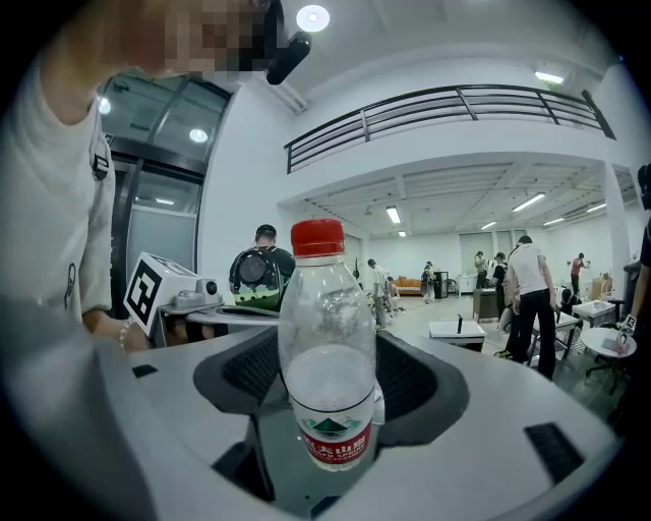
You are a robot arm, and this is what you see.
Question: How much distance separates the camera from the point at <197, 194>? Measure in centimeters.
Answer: about 178.8 cm

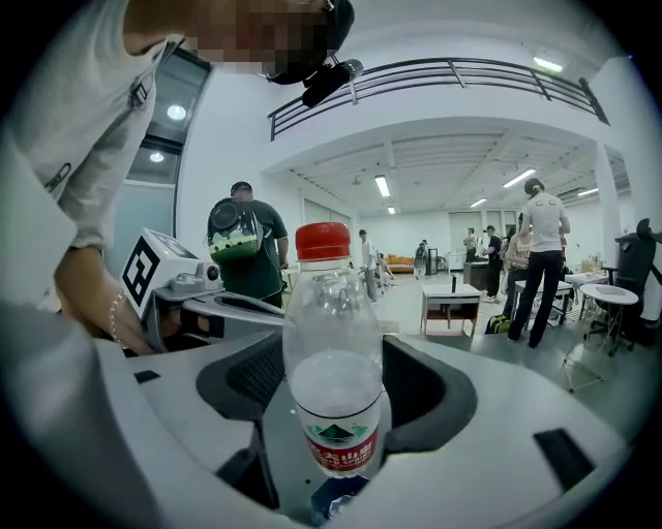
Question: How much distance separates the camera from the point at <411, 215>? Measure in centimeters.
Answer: about 539.1 cm

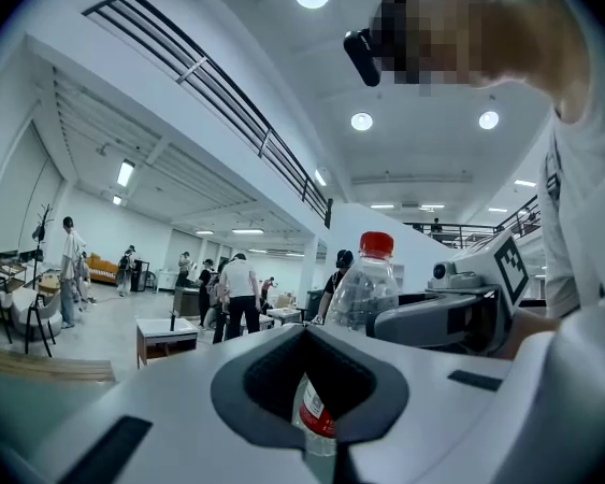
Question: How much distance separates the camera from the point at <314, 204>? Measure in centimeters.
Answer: about 435.3 cm

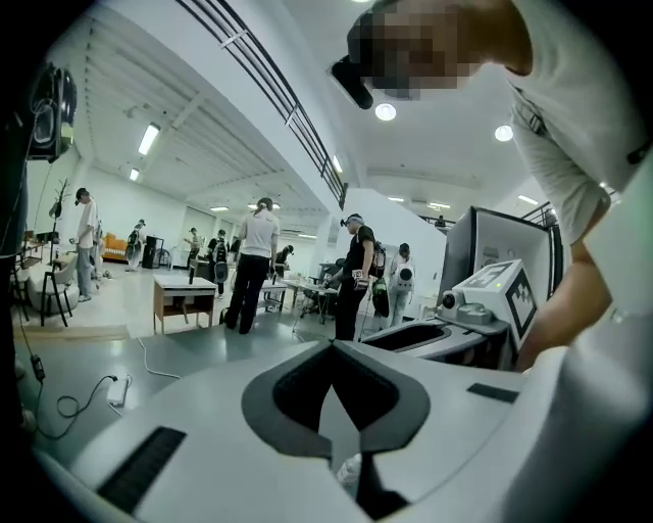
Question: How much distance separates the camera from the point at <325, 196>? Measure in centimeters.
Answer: about 338.3 cm

